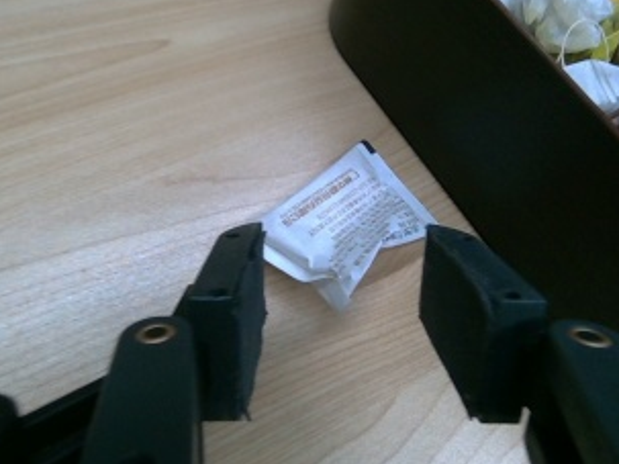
(1) What's the distance between the small white printed sachet @ 342,221 and the dark four-compartment tray @ 481,121?
a: 6 inches b: 2 inches c: 4 inches d: 11 inches
Solution: b
(2) Can you estimate how far the spot at 468,54 is from the spot at 225,121?
a: 1 inch b: 2 inches c: 3 inches
Solution: c
(3) Judging from the image, how far is the spot at 244,99 from the spot at 554,19?
a: 3 inches b: 2 inches c: 4 inches
Solution: c
(4) So how far away from us is the dark four-compartment tray @ 481,121 in this picture?
a: 3 inches b: 10 inches c: 2 inches d: 6 inches
Solution: d
(5) Which of the spot at 554,19 and the spot at 107,285 is at the greater distance from the camera?
a: the spot at 107,285 b: the spot at 554,19
Solution: b
(6) Depth estimate for the small white printed sachet @ 342,221, please.
a: 6 inches b: 9 inches
Solution: a
(7) Can you tell how far the spot at 550,164 is from the camera?
a: 2 inches b: 5 inches
Solution: b
(8) Which of the spot at 244,99 and the spot at 468,54 is at the front, depth-wise?
a: the spot at 244,99 b: the spot at 468,54
Solution: b
